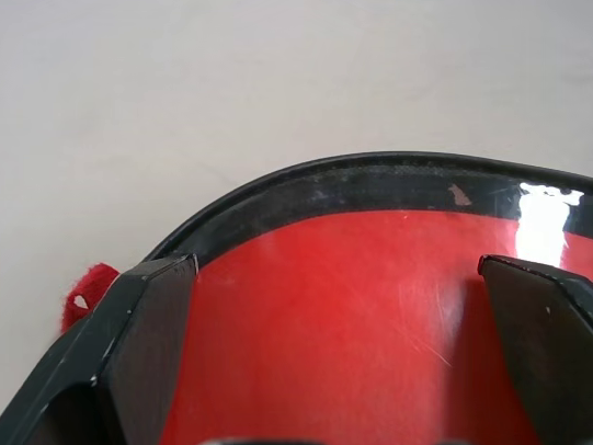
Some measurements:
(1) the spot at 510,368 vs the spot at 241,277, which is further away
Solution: spot at 241,277
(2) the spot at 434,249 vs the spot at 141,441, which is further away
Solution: spot at 434,249
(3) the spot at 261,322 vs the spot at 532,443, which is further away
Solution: spot at 261,322
